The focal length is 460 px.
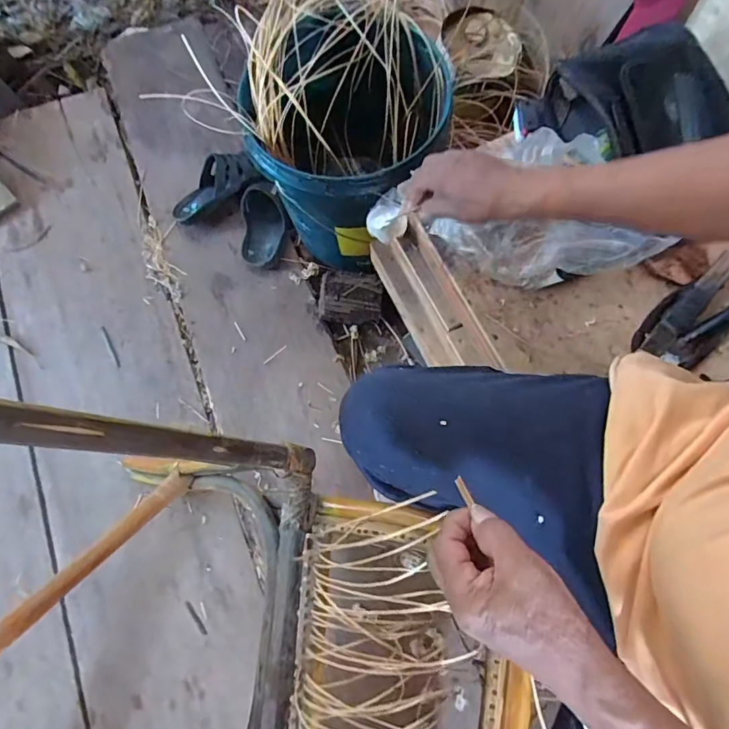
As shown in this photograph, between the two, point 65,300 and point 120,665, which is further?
point 65,300

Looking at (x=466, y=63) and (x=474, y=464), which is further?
(x=466, y=63)

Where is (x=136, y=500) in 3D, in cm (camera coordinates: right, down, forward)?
(-39.7, 23.6, 79.7)

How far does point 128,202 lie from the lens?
0.958 meters

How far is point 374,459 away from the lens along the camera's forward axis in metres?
0.455

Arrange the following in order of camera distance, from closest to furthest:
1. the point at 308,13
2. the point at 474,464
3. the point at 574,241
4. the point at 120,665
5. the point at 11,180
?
the point at 474,464 → the point at 574,241 → the point at 308,13 → the point at 120,665 → the point at 11,180

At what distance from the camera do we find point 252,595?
2.511ft

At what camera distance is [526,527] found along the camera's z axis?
1.358ft

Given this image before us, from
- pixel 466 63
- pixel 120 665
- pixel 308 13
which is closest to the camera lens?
pixel 308 13

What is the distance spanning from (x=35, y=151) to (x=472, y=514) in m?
1.198

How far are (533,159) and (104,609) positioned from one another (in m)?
0.903

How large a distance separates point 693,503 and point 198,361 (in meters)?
0.779

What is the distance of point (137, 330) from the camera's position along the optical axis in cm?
88.3

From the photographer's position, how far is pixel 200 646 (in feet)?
2.404

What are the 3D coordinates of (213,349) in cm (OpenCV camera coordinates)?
(-28.9, -3.0, 87.2)

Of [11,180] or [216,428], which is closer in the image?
[216,428]

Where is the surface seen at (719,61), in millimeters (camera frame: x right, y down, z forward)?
(458, -393, 586)

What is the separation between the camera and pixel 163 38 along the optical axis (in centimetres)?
108.1

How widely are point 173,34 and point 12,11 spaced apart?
709mm

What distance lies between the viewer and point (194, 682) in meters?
0.722

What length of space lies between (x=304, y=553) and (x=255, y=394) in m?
0.342

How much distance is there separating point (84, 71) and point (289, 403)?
3.949 feet

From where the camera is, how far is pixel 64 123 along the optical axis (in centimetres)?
101.8
